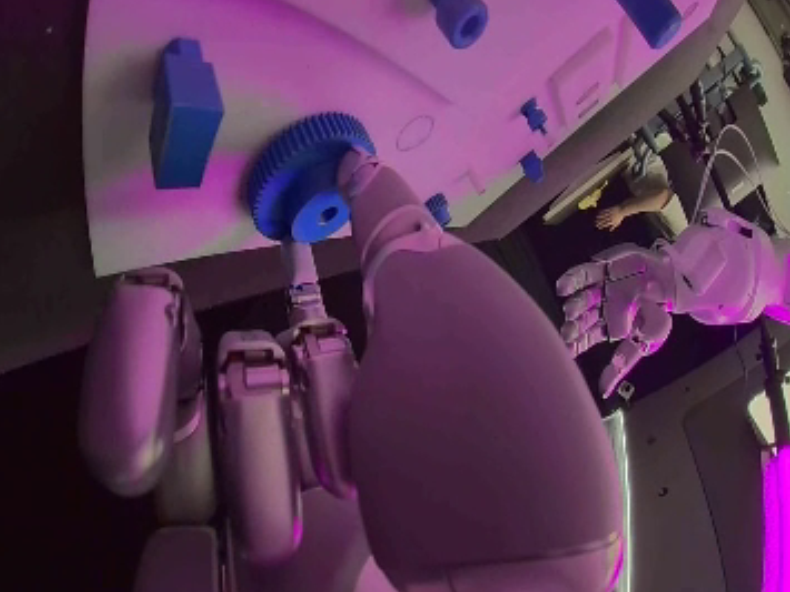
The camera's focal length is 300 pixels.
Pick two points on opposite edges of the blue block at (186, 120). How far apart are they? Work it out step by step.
Actual size: about 3.0 cm
Edges: (180, 188), (194, 41)
Size in pixels = sqrt((194 - 180)^2 + (188 - 41)^2) = 148 px
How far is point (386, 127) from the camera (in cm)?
13.4
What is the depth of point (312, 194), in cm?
10.9
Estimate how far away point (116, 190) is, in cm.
7.5
